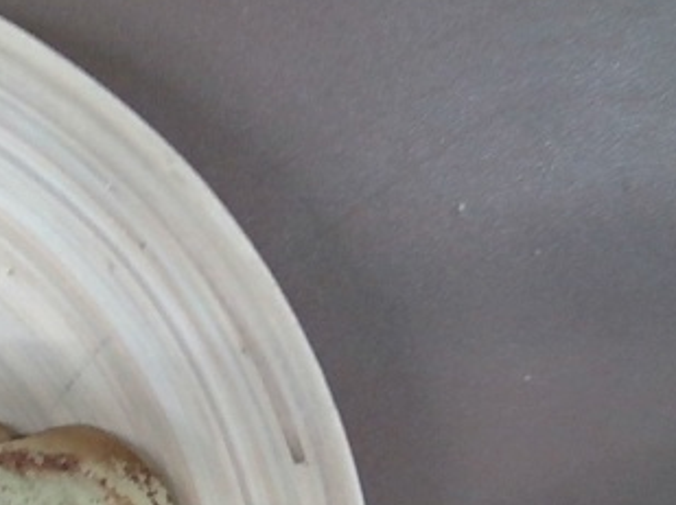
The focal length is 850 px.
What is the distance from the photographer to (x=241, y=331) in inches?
6.39

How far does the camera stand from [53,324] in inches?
6.73

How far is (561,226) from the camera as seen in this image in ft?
0.69

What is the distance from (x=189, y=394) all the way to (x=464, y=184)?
84mm

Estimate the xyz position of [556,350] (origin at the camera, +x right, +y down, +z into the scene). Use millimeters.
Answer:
(52, 24, 209)

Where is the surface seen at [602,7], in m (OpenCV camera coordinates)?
(0.062, -0.057, 0.213)

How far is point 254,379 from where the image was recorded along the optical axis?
16.4 cm

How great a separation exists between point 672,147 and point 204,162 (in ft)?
0.36

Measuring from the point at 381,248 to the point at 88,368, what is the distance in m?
0.07

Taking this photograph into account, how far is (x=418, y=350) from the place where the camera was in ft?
0.67

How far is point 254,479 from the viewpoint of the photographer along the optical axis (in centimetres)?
16.7

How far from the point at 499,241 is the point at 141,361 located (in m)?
0.09

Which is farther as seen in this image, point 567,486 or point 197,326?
point 567,486

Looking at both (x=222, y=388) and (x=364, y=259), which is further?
(x=364, y=259)

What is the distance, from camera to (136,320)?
0.550 ft

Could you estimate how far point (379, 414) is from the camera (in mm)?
204

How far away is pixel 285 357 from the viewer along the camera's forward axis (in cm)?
16.0

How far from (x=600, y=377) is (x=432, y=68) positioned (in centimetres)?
8.4

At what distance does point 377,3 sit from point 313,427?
0.342ft

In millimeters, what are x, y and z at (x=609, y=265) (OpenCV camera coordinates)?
(64, 4, 211)
